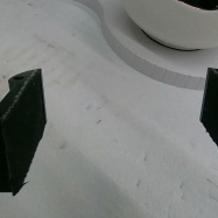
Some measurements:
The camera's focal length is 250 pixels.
- more distant of the spot at pixel column 98, row 212 / the white bowl at column 199, row 20: the white bowl at column 199, row 20
- camera range to the spot at pixel column 179, row 36: 19.8 cm
- the spot at pixel column 205, row 33 z-depth: 18.7 cm
- farthest of the spot at pixel column 157, row 179 and the spot at pixel column 202, row 69: the spot at pixel column 202, row 69
- the spot at pixel column 133, row 60 range from camera: 22.5 cm
- measured depth of the spot at pixel column 124, row 197: 15.5 cm
- 3D distance between the white bowl at column 199, row 20 and the spot at pixel column 133, row 60: 6.6 cm
